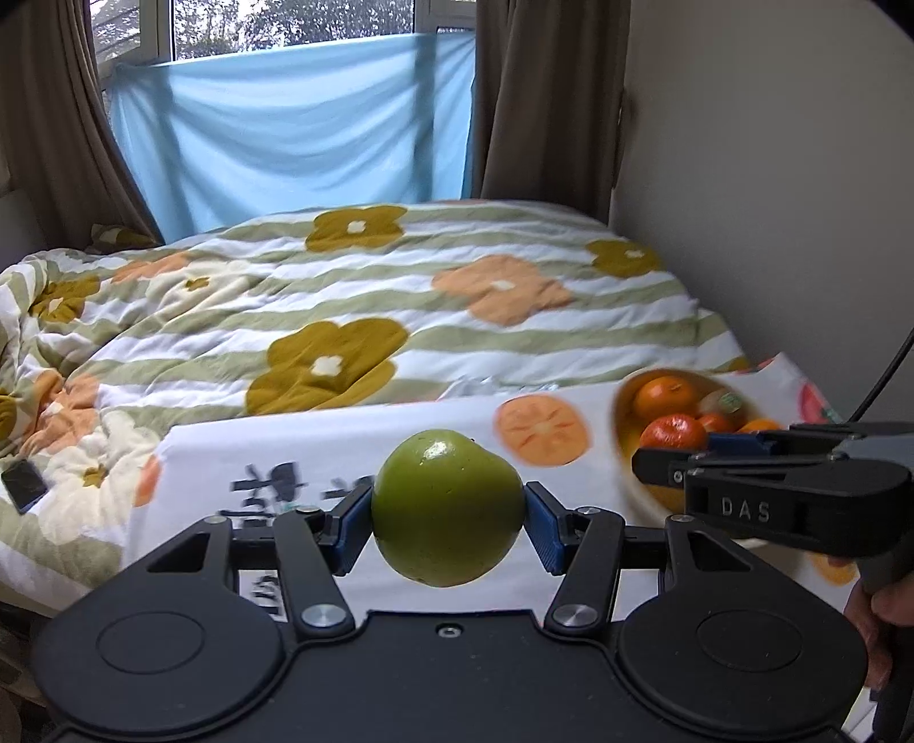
Does a 3 inches opening suffice to grasp the green apple at (449,504) across its width? True or false?
true
